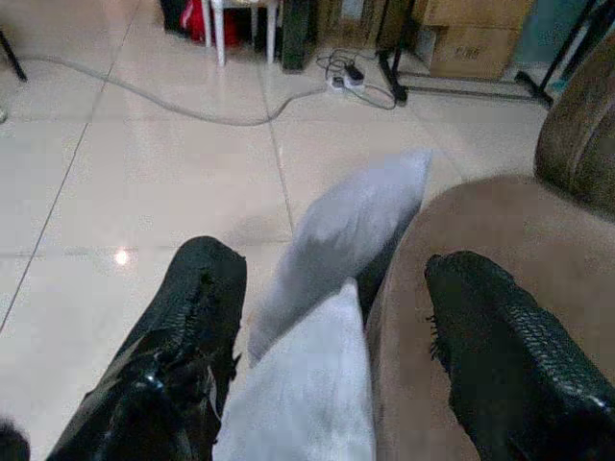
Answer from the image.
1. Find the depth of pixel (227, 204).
98.3 cm
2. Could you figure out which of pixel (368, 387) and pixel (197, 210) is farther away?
Pixel (197, 210)
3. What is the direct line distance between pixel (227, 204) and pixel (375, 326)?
68.0 cm
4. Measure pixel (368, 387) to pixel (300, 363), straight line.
6.1 cm
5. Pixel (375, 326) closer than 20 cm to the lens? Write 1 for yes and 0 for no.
0
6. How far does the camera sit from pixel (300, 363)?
32.7 cm
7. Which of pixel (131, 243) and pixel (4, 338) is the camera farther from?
Pixel (131, 243)
